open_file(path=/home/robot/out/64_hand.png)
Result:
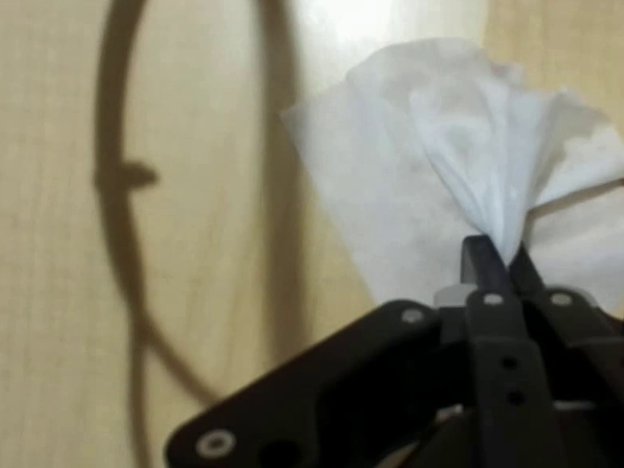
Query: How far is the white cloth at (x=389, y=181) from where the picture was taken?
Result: 170 millimetres
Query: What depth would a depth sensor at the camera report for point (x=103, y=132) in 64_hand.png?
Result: 195 millimetres
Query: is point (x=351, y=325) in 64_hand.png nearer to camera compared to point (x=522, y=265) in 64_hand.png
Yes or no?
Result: Yes
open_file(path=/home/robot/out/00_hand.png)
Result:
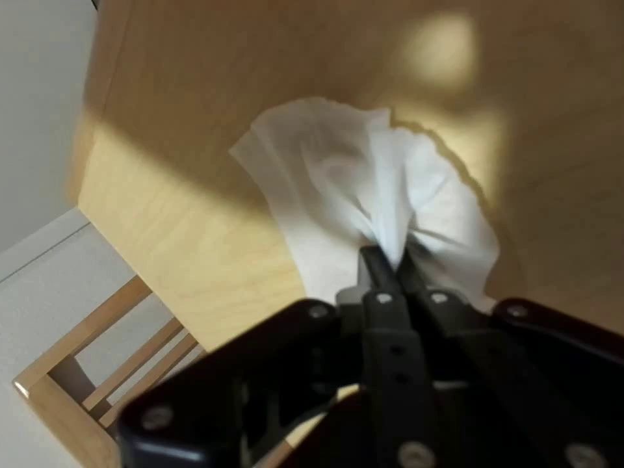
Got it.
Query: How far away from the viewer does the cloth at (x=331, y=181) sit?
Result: 161 millimetres
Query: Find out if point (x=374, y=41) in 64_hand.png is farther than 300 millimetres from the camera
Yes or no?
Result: No
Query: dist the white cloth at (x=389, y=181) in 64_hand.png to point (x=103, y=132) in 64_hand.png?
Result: 93 millimetres
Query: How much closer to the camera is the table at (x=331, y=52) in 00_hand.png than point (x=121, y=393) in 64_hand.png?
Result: 62 millimetres
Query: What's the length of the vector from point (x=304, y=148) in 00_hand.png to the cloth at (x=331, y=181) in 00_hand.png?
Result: 16 millimetres
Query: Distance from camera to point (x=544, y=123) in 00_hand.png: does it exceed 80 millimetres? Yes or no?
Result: Yes
